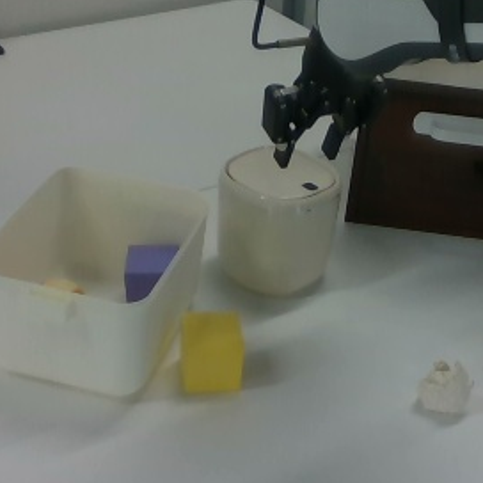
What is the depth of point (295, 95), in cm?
107.0
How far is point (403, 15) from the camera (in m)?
0.816
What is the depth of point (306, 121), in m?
1.090
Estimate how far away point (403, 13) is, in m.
0.816
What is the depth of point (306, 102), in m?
1.076
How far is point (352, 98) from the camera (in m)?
1.090
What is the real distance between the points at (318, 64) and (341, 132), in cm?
12.4
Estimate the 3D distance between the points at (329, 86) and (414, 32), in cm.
23.5
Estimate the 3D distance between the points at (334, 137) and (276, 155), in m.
0.070
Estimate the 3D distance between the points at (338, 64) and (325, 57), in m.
0.014
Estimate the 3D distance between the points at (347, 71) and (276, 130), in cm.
10.0
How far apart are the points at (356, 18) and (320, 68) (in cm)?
19.9
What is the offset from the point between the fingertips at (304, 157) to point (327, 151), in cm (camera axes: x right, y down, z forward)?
2.5, -0.7, 1.0
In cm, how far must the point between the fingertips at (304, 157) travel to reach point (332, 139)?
3.6
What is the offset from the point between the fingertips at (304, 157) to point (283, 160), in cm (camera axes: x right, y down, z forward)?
-2.3, 0.6, -2.7
